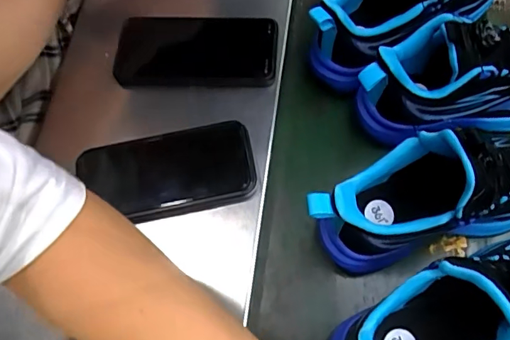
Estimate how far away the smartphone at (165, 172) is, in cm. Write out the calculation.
Edge pixels: (75, 175), (249, 140)
Physical size across the line of sight: about 16.5 cm
Size in pixels = sqrt((249 - 75)^2 + (175 - 140)^2) = 177 px
Focal length: about 470 px
Depth = focal length * physical size / size in pixels = 470 * 16.5 / 177 = 43.8 cm
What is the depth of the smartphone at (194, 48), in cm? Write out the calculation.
Edge pixels: (115, 52), (276, 52)
Physical size across the line of sight: about 17.0 cm
Size in pixels = 276 - 115 = 161 px
Depth = focal length * physical size / size in pixels = 470 * 17.0 / 161 = 49.6 cm
